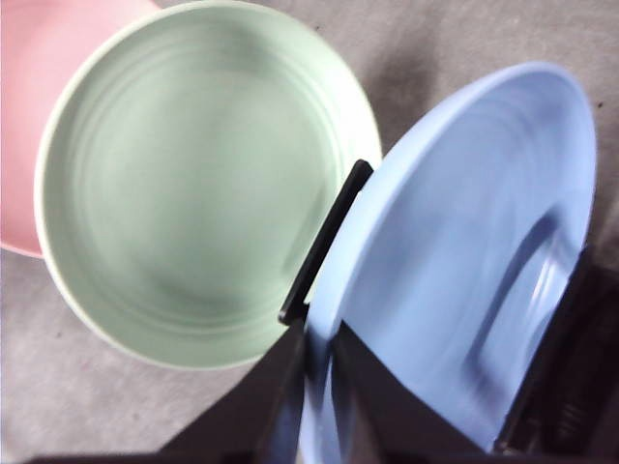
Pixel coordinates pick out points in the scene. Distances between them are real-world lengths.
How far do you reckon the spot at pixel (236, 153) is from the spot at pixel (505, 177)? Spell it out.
one hundred forty-five millimetres
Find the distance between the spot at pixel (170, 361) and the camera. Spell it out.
two hundred thirty-three millimetres
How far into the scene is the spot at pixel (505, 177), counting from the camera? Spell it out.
one hundred ninety-six millimetres
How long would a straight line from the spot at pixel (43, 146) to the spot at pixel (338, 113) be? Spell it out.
one hundred fifty-eight millimetres
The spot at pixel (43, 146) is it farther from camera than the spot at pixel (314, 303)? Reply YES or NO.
YES
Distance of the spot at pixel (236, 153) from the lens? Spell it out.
two hundred fifty-four millimetres
